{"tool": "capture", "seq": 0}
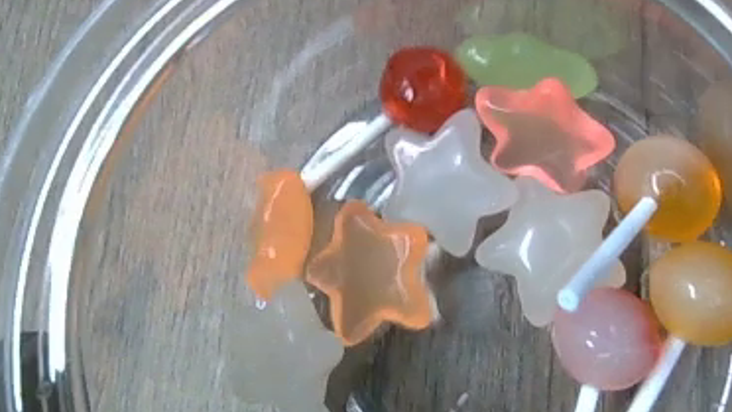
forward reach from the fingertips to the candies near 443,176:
1.2 inches
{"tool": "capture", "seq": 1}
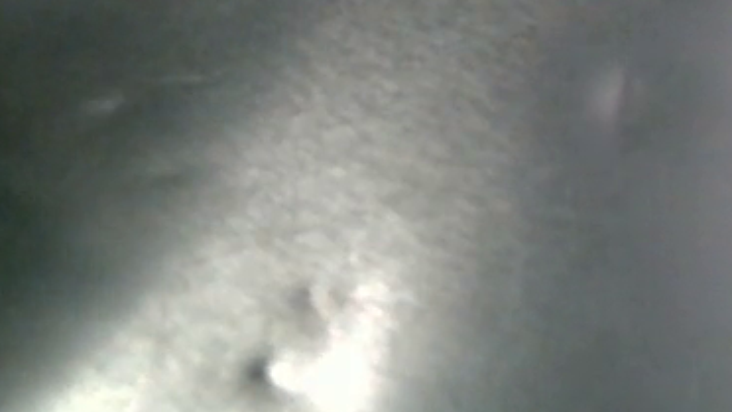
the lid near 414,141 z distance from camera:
1.6 inches
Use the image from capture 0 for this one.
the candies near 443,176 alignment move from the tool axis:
0.1 inches to the right, 0.4 inches up
